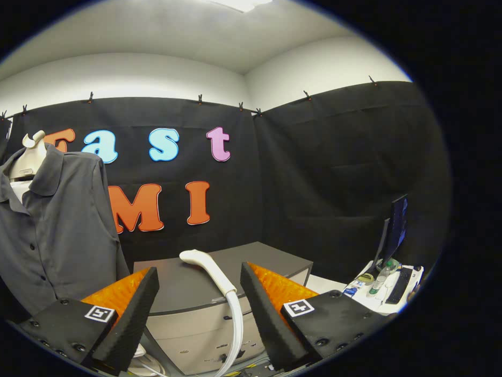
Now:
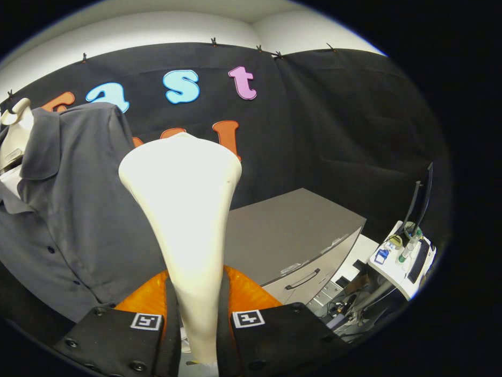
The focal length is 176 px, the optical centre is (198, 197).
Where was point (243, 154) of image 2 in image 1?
[211, 215]
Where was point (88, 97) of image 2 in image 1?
[86, 140]
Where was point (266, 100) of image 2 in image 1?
[238, 160]
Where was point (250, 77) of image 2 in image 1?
[226, 138]
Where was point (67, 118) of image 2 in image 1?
[68, 159]
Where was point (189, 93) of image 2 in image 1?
[169, 152]
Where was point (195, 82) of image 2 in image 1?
[175, 142]
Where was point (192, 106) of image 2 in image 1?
[169, 165]
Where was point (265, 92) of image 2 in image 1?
[238, 152]
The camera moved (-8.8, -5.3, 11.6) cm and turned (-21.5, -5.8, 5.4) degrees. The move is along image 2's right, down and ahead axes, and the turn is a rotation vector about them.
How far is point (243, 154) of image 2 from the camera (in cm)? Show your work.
Same point in image 1: (211, 215)
Lens distortion: too large to triangulate
Depth ≈ 114.2 cm
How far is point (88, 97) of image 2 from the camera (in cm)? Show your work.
Same point in image 1: (86, 140)
Lens distortion: too large to triangulate
Depth ≈ 65.2 cm
